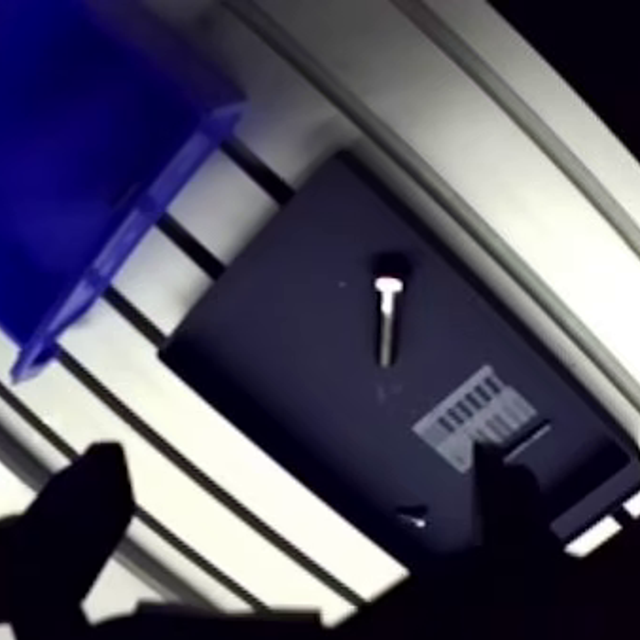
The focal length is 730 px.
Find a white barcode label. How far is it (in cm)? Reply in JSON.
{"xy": [483, 411], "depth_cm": 35.0}
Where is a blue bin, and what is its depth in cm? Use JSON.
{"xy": [82, 114], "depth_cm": 30.0}
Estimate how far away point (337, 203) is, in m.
0.309
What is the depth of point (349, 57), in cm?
29.0
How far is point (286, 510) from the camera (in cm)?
38.8
